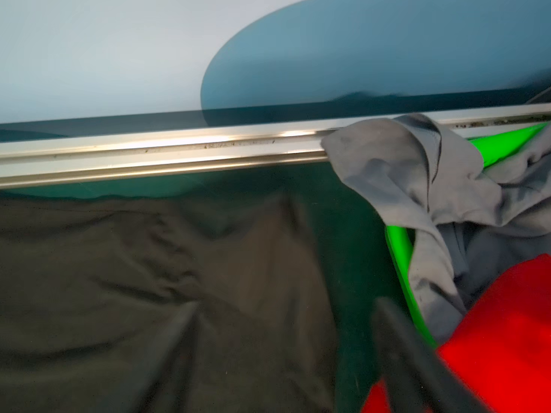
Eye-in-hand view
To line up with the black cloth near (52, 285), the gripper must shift left.
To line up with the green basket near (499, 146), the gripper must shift right.
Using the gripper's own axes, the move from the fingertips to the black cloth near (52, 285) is 23.5 cm to the left, 13.0 cm down and 13.0 cm forward.
